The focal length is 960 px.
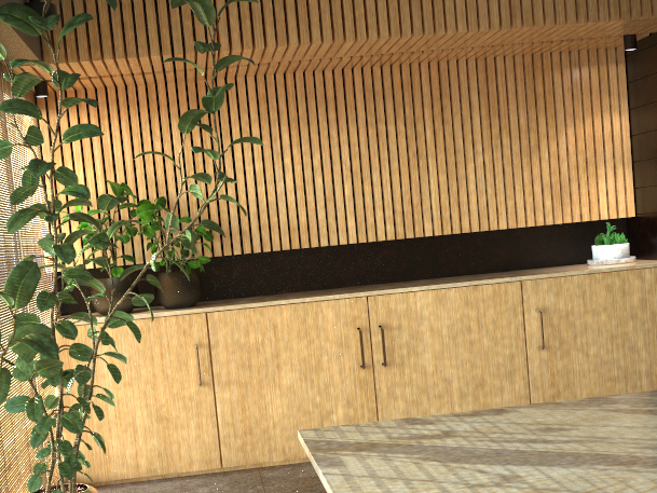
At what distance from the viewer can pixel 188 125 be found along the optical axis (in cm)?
518

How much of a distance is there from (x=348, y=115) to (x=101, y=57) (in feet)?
7.14

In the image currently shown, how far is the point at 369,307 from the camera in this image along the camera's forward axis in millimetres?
7353

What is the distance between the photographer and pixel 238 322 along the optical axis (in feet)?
23.7

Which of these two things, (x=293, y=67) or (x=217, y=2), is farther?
(x=293, y=67)

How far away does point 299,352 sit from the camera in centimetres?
728

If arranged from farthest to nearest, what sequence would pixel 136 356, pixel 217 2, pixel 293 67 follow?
pixel 293 67 > pixel 136 356 > pixel 217 2

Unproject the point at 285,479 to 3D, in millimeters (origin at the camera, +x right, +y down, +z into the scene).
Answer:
(-312, 1688, 6839)

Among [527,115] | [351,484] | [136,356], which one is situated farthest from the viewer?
[527,115]

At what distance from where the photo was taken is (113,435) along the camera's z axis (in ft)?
23.2

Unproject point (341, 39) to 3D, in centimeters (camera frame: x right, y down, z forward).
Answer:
(9, -144, 678)

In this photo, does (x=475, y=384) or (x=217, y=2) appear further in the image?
(x=475, y=384)

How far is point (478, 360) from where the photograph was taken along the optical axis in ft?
24.5

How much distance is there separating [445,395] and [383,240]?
55.2 inches

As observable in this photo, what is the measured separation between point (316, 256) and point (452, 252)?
46.2 inches

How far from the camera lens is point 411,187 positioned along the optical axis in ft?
26.4

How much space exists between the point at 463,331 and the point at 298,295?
1.34m

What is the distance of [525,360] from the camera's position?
7525mm

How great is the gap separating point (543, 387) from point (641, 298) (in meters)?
1.05

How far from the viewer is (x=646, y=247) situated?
8.14m

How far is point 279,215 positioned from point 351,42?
165cm

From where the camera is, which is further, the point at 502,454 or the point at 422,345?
the point at 422,345

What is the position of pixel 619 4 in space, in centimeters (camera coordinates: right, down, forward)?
(208, -172, 708)
